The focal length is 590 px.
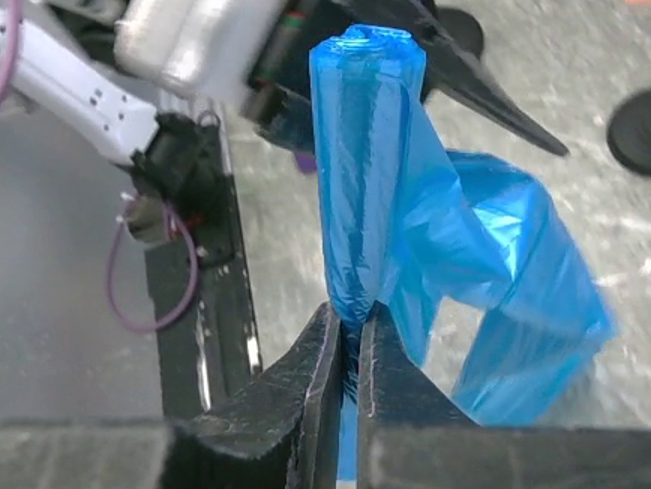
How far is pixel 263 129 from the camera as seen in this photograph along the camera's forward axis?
9.25 inches

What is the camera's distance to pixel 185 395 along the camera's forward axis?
0.664 m

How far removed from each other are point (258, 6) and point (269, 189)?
515 mm

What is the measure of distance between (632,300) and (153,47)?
52.2 cm

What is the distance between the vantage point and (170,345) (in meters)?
0.693

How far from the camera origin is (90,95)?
0.568m

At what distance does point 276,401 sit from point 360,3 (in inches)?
7.00

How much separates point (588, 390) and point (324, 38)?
0.450 meters

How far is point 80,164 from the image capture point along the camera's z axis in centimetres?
84.8

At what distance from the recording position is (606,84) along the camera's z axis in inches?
25.47

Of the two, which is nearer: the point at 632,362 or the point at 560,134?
the point at 632,362

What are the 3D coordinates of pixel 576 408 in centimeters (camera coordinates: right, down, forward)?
(23.6, 15.4, 53.5)

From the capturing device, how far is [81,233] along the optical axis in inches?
31.47

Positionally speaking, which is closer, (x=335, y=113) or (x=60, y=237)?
(x=335, y=113)

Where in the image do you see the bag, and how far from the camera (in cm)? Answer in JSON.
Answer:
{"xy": [381, 185], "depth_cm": 11.7}

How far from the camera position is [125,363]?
0.703 metres

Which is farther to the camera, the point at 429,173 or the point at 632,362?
the point at 632,362

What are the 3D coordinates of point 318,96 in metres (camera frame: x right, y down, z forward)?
(-0.001, -0.028, 0.110)
